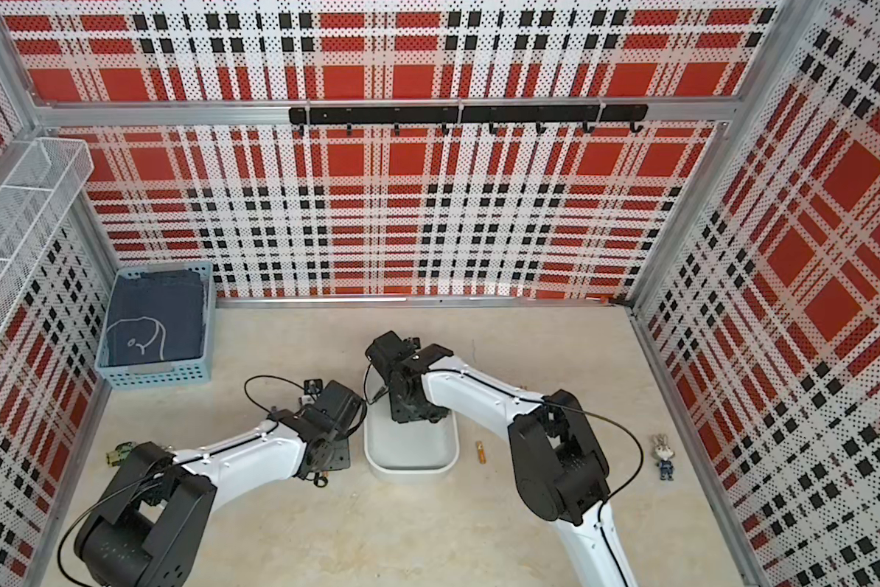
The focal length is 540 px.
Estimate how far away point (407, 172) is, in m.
1.043
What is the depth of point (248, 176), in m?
1.040
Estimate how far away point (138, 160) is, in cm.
100.2
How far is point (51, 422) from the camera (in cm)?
99.3
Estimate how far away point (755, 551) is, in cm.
92.1
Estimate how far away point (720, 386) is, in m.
1.003
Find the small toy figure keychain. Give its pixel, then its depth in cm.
(662, 452), 96.2 cm
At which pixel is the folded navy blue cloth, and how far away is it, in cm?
(155, 316), 109.8 cm
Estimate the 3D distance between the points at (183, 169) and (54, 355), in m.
0.422
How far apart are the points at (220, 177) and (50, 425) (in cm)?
55.9
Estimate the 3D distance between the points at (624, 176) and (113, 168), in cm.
97.7
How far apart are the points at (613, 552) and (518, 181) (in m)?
0.713
